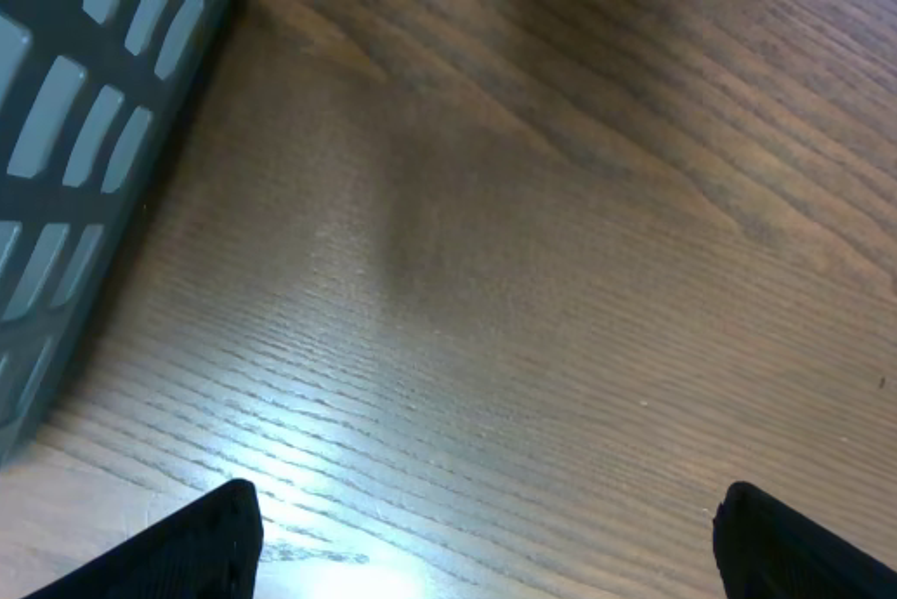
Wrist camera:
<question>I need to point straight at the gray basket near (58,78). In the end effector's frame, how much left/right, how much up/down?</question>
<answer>left 8.6 centimetres; up 6.5 centimetres</answer>
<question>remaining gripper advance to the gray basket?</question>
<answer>roughly 5.2 centimetres</answer>
